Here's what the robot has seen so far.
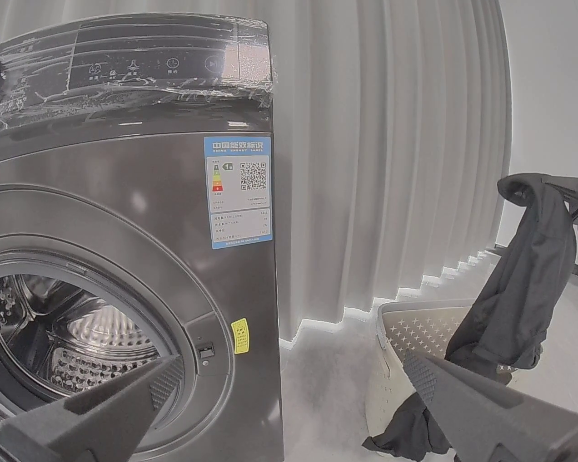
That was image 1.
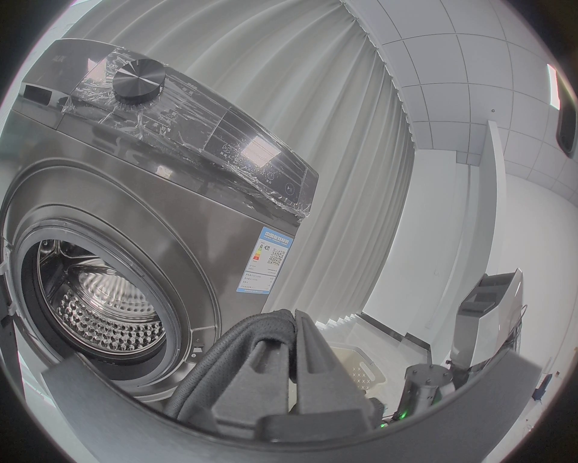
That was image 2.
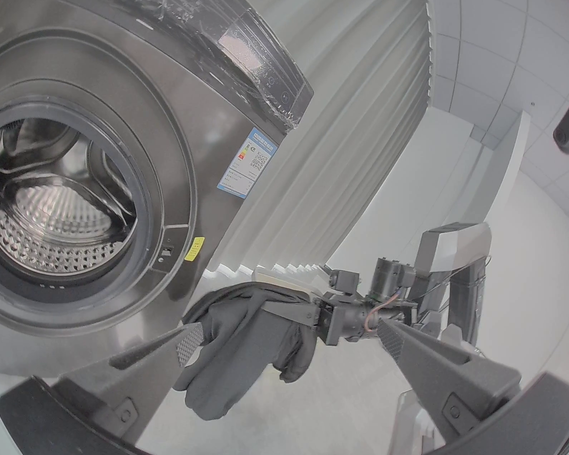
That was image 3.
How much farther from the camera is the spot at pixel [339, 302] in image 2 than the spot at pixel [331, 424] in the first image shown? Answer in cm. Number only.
93.3

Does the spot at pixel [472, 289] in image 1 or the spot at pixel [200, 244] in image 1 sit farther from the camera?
spot at pixel [472, 289] in image 1

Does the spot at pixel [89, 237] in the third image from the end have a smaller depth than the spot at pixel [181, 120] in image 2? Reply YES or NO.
NO

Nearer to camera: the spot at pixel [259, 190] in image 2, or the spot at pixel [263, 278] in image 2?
spot at pixel [259, 190] in image 2

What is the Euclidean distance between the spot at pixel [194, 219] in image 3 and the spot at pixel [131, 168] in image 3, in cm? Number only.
12.6

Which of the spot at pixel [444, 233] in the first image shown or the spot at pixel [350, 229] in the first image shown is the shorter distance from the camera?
spot at pixel [350, 229] in the first image shown

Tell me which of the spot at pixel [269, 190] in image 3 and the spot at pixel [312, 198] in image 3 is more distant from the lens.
spot at pixel [312, 198] in image 3

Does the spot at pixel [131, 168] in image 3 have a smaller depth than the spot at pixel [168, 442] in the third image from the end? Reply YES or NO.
YES

